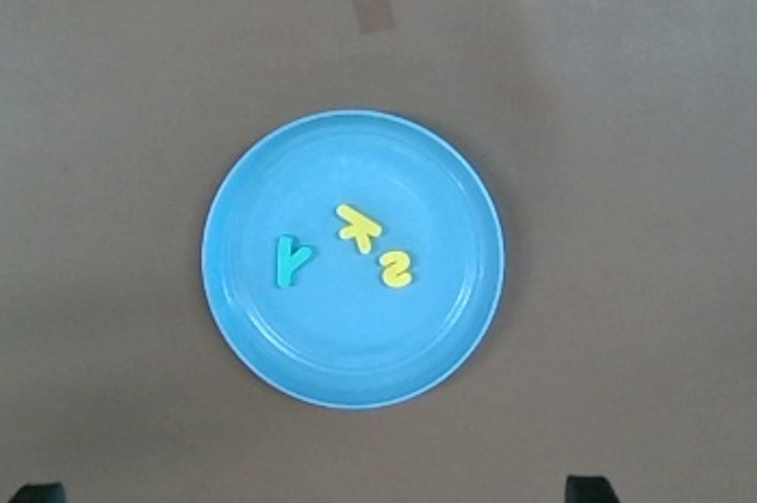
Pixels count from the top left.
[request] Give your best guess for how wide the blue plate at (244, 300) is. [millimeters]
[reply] Close to 199 mm.
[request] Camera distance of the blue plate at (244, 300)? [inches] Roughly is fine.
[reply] Somewhere near 22 in.
